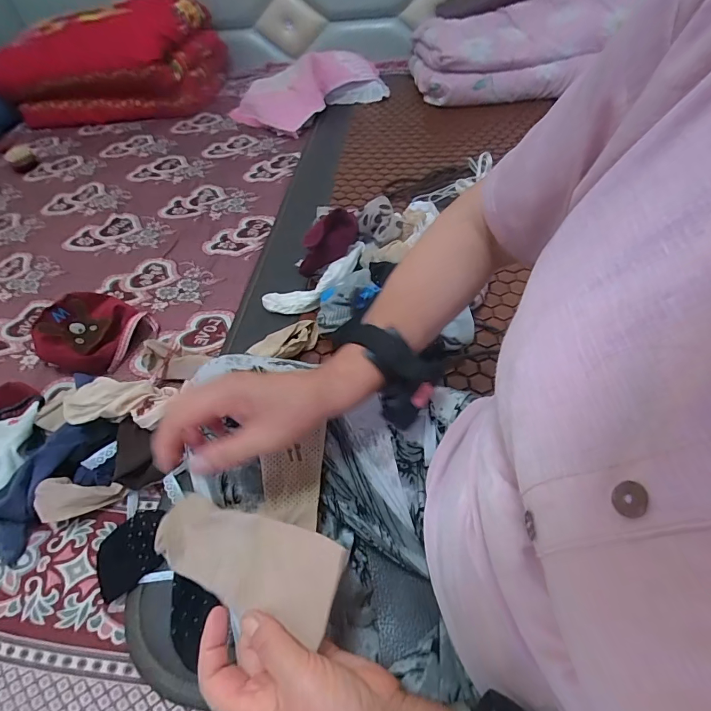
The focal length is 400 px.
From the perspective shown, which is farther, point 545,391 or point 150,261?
point 150,261

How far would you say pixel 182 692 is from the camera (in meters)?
0.368

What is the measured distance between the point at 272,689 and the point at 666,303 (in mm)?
308

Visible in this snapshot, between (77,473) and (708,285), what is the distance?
60.9 cm

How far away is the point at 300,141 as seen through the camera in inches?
46.29

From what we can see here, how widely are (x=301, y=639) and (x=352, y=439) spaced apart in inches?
6.72

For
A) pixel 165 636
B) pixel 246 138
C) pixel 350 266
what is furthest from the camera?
pixel 246 138

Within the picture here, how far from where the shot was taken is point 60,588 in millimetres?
432

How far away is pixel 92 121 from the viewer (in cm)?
139.2

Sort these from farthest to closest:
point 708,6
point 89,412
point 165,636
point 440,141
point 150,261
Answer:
point 440,141, point 150,261, point 89,412, point 165,636, point 708,6

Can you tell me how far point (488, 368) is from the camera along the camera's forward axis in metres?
0.585

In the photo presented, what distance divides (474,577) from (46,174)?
5.052 feet

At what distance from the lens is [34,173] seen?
3.997ft

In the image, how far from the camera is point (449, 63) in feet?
3.748

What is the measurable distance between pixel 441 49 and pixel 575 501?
1410 millimetres

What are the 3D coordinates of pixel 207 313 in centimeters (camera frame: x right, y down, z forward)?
(-26.6, -7.5, 71.7)

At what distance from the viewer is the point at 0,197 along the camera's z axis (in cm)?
111.8

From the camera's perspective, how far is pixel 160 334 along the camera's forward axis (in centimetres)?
69.6

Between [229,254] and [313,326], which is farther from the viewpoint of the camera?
[229,254]

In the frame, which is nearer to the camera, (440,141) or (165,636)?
(165,636)

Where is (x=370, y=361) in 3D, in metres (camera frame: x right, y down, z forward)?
(0.013, 0.005, 0.338)

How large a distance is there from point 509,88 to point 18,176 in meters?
1.464

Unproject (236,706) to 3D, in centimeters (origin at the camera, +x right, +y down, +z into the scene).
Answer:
(-7.6, 22.4, 24.9)
